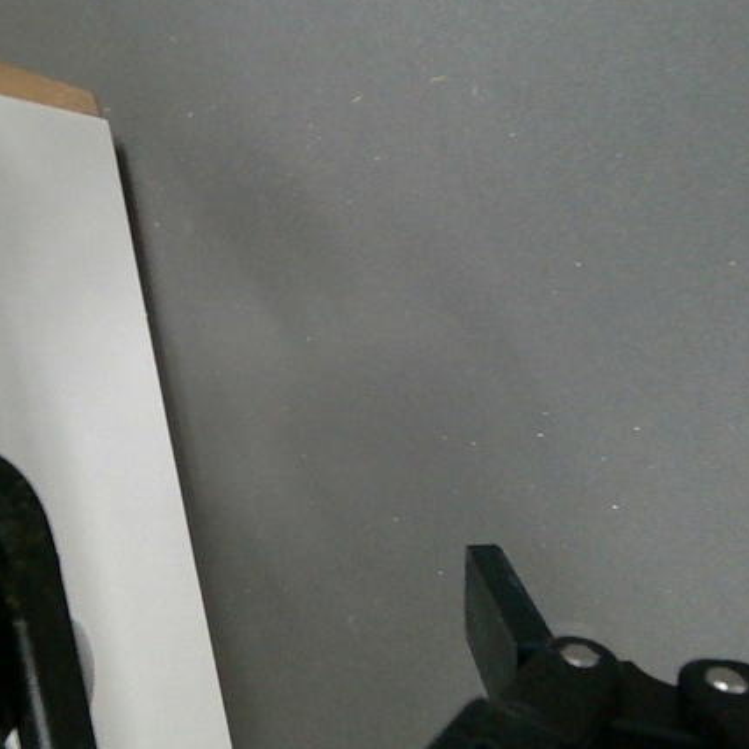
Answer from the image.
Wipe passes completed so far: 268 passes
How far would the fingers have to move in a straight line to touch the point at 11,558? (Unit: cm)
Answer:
roughly 6.4cm
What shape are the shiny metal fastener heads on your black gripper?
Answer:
round
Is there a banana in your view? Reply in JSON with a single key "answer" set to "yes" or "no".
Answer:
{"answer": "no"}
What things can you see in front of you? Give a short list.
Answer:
grey surface, white panel, brown edge piece, black gripper parts, small pale specks
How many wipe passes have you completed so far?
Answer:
268 passes
